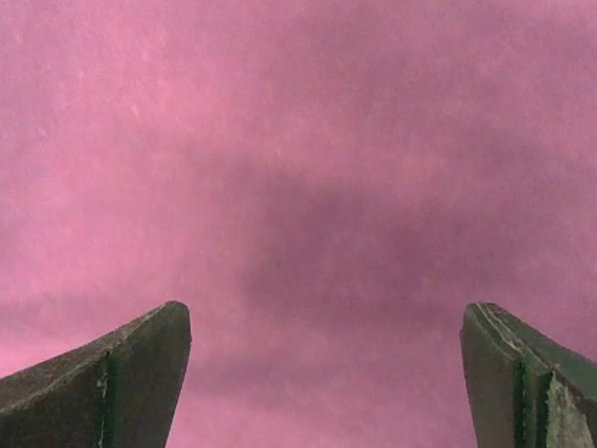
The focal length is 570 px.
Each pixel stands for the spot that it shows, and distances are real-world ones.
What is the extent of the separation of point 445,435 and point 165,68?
0.161 metres

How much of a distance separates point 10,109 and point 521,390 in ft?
0.622

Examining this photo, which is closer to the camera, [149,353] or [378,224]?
[149,353]

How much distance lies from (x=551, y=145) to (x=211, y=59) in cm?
11.1

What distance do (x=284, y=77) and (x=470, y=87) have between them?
0.193 feet

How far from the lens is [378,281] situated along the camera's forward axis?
193 millimetres

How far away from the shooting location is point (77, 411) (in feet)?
0.288

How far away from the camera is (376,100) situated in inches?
7.09

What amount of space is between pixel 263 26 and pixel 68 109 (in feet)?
0.241

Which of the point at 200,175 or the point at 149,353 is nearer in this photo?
the point at 149,353

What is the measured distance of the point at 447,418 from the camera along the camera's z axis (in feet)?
0.654

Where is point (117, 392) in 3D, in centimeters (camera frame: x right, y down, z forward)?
(-3.2, 3.0, 10.3)

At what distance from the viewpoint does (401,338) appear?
196 mm

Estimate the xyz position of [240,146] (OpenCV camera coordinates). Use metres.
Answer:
(-0.019, -0.025, 0.193)

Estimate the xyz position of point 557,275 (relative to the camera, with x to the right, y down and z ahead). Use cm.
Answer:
(8.6, 1.7, 18.0)

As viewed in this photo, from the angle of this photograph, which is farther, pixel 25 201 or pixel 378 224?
pixel 25 201

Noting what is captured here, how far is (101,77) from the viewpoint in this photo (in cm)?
19.7

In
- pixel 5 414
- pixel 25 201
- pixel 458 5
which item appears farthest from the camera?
pixel 25 201

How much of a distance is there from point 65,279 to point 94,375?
0.133 metres

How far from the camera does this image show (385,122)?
0.594 ft

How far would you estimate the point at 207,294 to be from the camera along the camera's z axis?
207 mm

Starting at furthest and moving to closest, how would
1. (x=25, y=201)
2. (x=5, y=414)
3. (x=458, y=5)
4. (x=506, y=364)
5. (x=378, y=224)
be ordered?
(x=25, y=201), (x=378, y=224), (x=458, y=5), (x=506, y=364), (x=5, y=414)

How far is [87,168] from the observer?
0.206 meters
